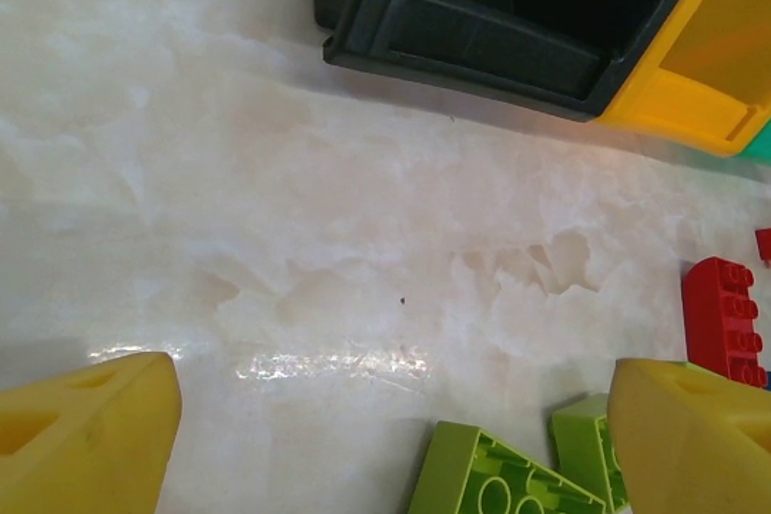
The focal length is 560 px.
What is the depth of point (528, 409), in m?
0.207
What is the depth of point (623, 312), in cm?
25.4
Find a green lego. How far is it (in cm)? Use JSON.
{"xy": [473, 477], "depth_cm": 16.4}
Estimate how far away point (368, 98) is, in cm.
19.7
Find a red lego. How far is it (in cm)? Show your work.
Position in the image: (720, 311)
Edge pixels: (685, 329), (753, 319)
Size in the image = √((753 - 685)² + (329 - 319)²) = 69 px
Real size ≈ 3.5 cm
Depth = focal length · real size / size in the image = 560 · 3.5 / 69 = 28.4 cm
